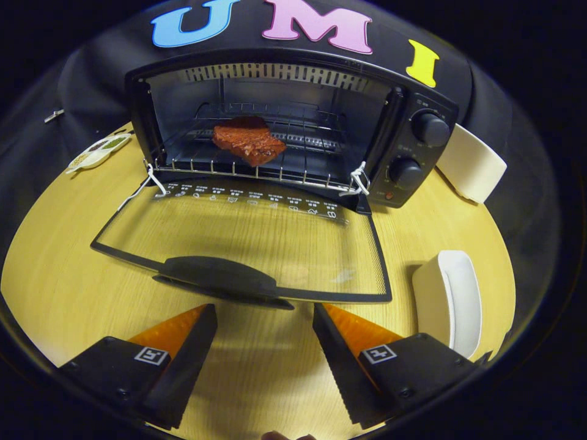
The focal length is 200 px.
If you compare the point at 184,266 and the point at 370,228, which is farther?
the point at 370,228

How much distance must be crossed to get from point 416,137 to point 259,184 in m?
0.194

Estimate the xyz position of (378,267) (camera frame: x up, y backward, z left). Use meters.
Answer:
(-0.056, -0.191, -0.091)

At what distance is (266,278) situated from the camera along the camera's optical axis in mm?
156

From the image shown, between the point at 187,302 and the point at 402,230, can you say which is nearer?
the point at 187,302

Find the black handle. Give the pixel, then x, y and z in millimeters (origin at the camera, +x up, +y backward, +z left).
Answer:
[219, 278], at (-54, -146, 59)

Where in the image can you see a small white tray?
[99, 153]

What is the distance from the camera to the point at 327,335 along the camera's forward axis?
10.4cm

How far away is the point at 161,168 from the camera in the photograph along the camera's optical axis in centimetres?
19.1

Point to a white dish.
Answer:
[448,299]

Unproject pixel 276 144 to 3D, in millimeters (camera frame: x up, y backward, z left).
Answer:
(87, -188, 15)

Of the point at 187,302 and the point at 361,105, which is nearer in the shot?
the point at 187,302

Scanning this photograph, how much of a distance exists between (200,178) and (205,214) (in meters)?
0.057

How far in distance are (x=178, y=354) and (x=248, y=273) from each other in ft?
0.320

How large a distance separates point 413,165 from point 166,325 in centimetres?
26.2

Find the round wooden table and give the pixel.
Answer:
[51, 287]

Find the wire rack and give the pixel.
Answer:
[246,171]

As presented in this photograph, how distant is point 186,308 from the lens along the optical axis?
137 mm

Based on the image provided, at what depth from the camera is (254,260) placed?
0.583 ft

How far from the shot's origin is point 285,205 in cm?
23.2

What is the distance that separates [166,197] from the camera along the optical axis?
0.212 m

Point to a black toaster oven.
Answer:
(417, 110)

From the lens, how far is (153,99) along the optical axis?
138 millimetres
